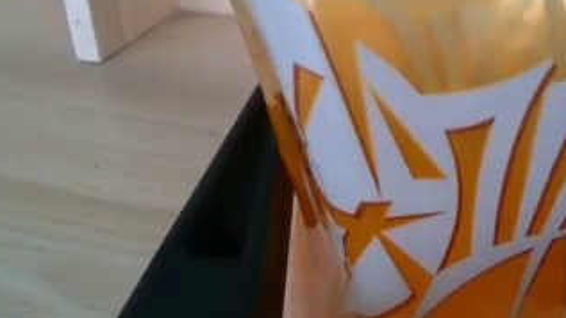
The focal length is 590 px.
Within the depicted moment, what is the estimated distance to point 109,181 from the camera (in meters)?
0.284

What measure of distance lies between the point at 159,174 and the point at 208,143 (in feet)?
0.099

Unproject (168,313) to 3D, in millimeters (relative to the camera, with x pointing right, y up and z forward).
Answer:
(-13, -19, 76)

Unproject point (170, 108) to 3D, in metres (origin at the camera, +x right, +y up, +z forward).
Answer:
(-0.060, 0.028, 0.334)

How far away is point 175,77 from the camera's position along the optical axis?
364 mm

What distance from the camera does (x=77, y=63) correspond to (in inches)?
15.35

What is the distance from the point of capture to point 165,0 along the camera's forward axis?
432 millimetres

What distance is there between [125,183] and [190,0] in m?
0.206

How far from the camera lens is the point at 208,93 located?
0.345 metres

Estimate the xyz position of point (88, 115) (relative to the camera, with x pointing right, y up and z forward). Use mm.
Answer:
(-103, 24, 334)

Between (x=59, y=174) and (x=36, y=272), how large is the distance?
63 mm

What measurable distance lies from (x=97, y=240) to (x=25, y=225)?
0.033 metres

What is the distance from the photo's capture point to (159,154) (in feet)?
0.981

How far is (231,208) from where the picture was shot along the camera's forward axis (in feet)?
0.301

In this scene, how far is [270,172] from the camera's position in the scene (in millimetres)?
96

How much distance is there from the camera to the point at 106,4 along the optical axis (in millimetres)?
382
